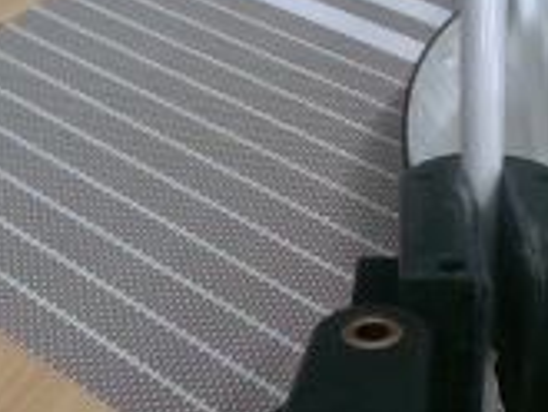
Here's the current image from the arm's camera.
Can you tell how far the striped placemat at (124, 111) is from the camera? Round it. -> Around 26 cm.
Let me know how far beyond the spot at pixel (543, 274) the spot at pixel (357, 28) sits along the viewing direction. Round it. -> About 20 cm further away.
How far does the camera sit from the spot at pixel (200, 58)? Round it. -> 27 cm.
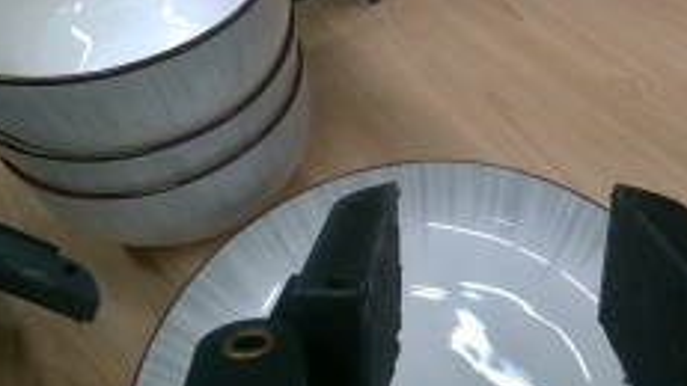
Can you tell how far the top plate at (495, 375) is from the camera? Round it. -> Around 21 cm.
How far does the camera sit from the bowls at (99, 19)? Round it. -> 26 cm.
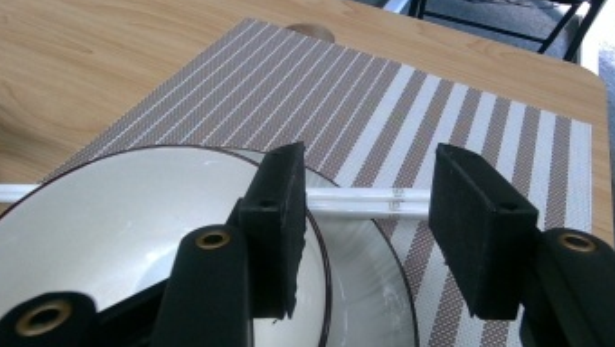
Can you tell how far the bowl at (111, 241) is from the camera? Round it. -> Around 16 cm.
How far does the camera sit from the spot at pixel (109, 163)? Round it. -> 15 cm.
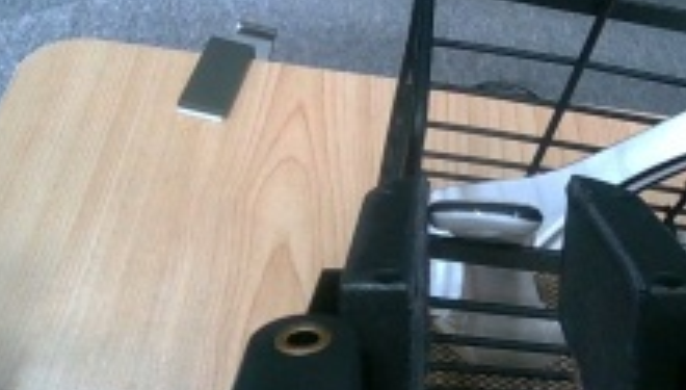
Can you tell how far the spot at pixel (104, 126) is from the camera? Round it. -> Around 29 cm.
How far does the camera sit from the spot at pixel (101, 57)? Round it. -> 32 cm.
